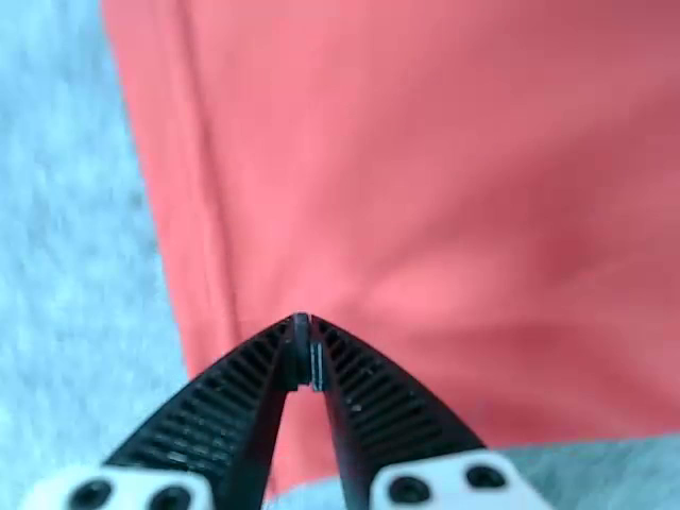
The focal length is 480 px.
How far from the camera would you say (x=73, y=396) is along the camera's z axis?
7.09 inches

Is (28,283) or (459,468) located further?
(28,283)

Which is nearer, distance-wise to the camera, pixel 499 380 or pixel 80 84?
pixel 80 84

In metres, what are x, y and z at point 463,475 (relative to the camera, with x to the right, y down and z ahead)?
(0.021, 0.035, 0.074)

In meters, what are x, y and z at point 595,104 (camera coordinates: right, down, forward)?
(0.073, -0.039, 0.132)

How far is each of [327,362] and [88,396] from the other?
0.119 metres

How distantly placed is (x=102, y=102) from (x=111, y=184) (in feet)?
0.078

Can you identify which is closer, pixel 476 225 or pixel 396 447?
pixel 396 447

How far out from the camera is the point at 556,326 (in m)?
0.161

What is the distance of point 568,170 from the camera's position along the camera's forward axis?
140 millimetres

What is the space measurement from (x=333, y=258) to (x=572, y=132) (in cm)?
7.8

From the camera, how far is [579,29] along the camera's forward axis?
0.125 metres

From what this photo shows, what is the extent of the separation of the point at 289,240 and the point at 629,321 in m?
0.114

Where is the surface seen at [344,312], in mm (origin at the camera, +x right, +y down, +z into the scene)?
(6, 22, 162)

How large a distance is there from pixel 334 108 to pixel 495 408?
0.385ft

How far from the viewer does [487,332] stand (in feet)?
0.532

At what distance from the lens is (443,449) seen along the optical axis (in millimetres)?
82

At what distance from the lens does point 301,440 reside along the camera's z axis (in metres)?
0.188

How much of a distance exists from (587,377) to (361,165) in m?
0.108

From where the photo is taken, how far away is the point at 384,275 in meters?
0.157

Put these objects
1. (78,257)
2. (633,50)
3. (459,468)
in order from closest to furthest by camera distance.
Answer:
(459,468), (633,50), (78,257)

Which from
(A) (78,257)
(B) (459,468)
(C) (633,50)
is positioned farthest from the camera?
(A) (78,257)

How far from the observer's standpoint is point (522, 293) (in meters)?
0.157
